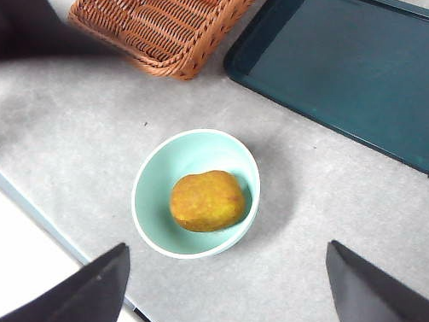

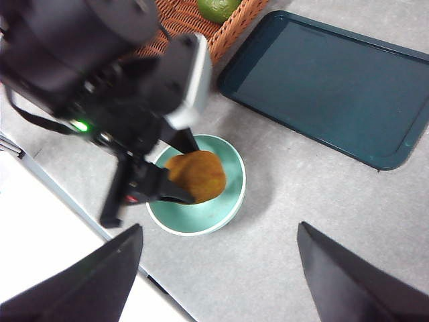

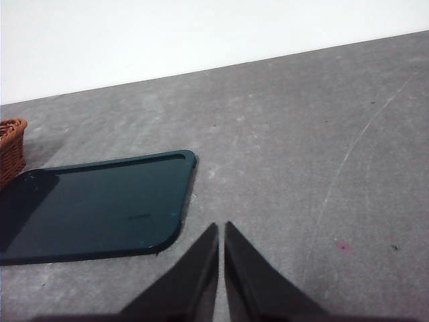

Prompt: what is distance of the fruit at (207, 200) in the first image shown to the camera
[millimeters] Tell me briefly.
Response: Depth: 345mm.

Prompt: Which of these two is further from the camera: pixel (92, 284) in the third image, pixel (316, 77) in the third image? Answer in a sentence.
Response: Pixel (316, 77) in the third image lies farther out.

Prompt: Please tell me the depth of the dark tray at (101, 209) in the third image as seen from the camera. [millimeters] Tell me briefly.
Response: About 339mm from the camera.

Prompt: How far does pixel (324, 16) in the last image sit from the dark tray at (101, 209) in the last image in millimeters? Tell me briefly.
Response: roughly 554mm

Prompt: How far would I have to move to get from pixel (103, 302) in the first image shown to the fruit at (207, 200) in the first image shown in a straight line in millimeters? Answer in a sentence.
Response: It comes to 245mm.

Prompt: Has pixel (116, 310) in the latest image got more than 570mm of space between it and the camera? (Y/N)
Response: N.

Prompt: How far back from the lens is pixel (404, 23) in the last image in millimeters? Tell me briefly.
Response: 600mm from the camera.

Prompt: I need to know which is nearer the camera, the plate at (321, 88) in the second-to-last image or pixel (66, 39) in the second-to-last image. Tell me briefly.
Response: Pixel (66, 39) in the second-to-last image.

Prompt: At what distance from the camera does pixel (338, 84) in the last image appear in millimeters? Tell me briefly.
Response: 493mm.

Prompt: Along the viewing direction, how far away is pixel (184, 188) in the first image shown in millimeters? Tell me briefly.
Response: About 357mm from the camera.

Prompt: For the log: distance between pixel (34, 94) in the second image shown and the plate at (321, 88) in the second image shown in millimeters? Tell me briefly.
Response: About 335mm.

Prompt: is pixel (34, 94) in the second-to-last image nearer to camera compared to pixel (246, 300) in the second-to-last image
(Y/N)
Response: Y.

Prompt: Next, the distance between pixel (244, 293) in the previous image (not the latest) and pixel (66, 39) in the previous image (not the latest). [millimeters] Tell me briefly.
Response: Somewhere around 293mm.

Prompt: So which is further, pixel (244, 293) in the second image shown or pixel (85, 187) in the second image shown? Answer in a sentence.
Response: Pixel (85, 187) in the second image shown is deeper.

